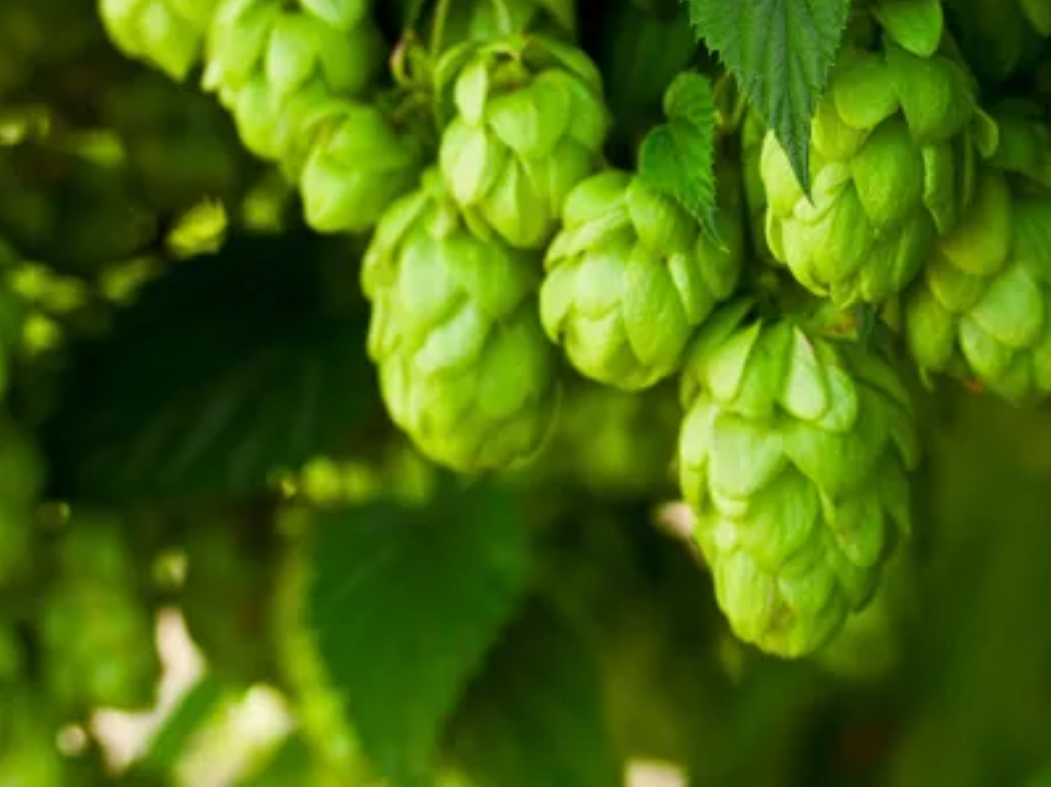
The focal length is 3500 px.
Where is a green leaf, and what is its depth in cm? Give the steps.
Position in the image: (214, 380)
Edges: (51, 469), (356, 306)
Size in the image = sqrt((356 - 51)^2 + (469 - 306)^2) = 346 px
Physical size ≈ 5.5 cm
Distance from the camera = focal length * physical size / size in the image = 3500 * 5.5 / 346 = 55.6 cm
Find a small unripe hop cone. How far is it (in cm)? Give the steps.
Position in the image: (457, 335)
Edges: (409, 193), (501, 467)
Size in the image = sqrt((501 - 409)^2 + (467 - 193)^2) = 289 px
Physical size ≈ 3.6 cm
Distance from the camera = focal length * physical size / size in the image = 3500 * 3.6 / 289 = 43.6 cm
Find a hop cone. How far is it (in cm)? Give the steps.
Position in the image: (794, 472)
Edges: (783, 317), (807, 654)
Size in the image = sqrt((807 - 783)^2 + (654 - 317)^2) = 338 px
Physical size ≈ 4.0 cm
Distance from the camera = focal length * physical size / size in the image = 3500 * 4.0 / 338 = 41.4 cm
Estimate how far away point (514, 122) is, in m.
0.422
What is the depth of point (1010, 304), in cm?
41.9
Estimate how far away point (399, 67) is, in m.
0.450
